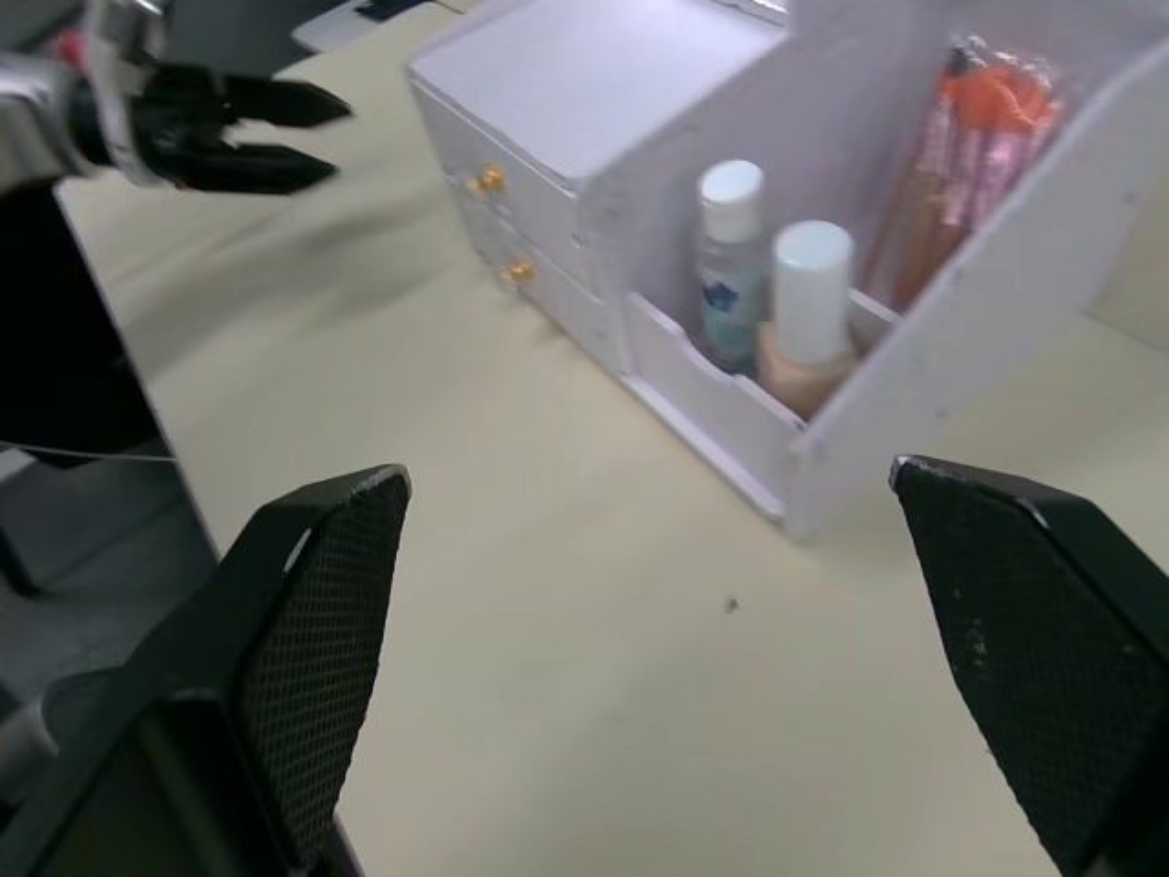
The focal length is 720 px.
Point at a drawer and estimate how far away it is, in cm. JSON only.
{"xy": [481, 165], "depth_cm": 33.8}
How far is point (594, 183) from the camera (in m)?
0.269
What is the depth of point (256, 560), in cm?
6.6
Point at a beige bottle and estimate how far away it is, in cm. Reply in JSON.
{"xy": [806, 348], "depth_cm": 24.3}
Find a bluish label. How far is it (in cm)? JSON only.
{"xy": [733, 300], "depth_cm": 28.2}
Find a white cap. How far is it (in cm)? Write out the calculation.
Position in the image: (813, 251)
Edges: (812, 221), (812, 364)
Apparent span = 364 - 221 = 143 px
Actual span: about 4.8 cm
Depth = focal length * actual span / apparent span = 720 * 4.8 / 143 = 24.2 cm
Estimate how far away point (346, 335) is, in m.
0.422
